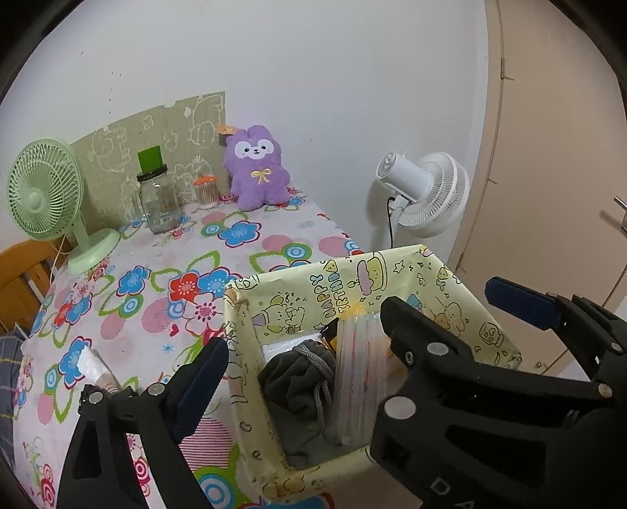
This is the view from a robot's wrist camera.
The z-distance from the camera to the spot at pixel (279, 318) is 21.5 cm.
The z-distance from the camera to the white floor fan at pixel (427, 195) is 61.9 cm.
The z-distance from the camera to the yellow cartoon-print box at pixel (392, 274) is 22.8 cm.
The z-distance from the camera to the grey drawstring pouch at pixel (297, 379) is 15.9 cm.
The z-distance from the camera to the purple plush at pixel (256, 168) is 47.4 cm.
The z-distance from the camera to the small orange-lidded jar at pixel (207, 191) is 49.6 cm.
